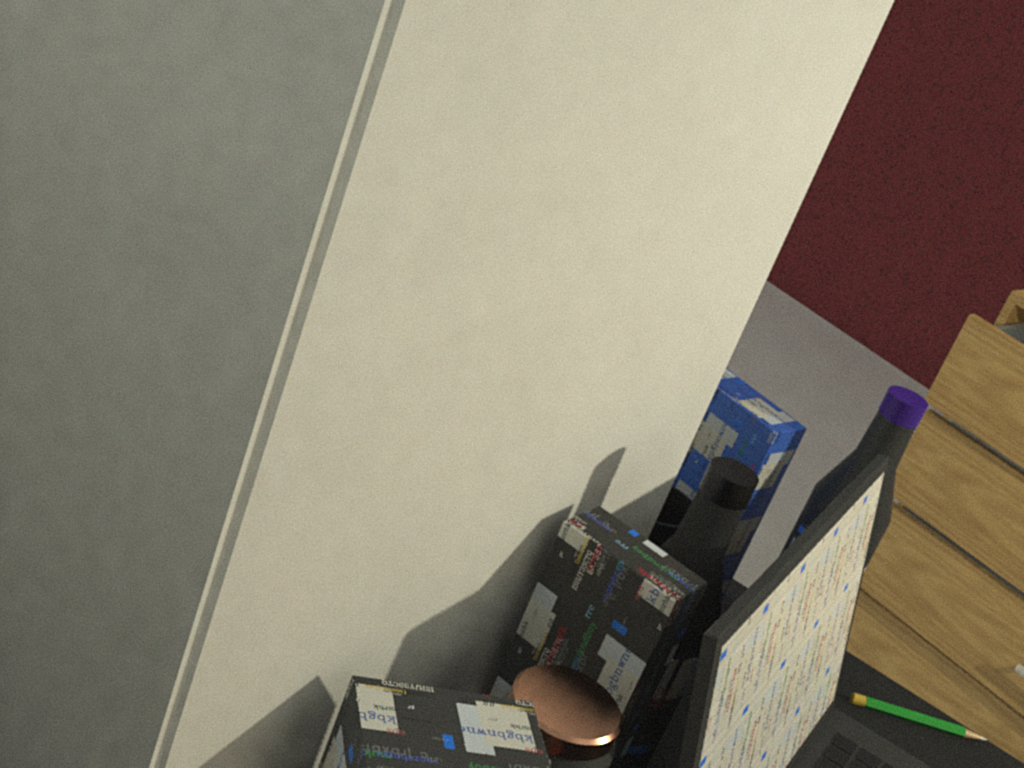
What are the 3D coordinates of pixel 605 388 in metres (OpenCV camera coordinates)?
(0.051, 0.002, 0.826)

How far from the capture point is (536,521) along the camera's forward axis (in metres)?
0.848

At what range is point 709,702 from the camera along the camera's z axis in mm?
787

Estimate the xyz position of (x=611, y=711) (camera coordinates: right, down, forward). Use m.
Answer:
(0.052, 0.172, 0.799)

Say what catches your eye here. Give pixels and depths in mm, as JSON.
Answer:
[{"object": "jar", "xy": [571, 715], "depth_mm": 784}, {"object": "box", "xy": [606, 614], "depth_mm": 844}]

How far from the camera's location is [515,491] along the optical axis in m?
0.801

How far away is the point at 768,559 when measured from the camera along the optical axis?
2.750 meters

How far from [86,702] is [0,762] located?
0.078m

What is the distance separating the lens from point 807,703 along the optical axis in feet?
3.334

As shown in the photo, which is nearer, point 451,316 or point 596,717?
point 451,316

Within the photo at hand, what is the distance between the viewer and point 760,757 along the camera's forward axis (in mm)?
931

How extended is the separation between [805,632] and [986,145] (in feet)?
9.594

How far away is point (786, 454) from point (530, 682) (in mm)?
384

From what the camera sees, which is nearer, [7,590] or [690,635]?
[7,590]

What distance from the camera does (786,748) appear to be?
994mm

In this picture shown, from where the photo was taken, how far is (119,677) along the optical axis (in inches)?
25.37

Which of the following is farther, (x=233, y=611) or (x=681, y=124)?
(x=681, y=124)

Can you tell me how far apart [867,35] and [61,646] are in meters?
0.544
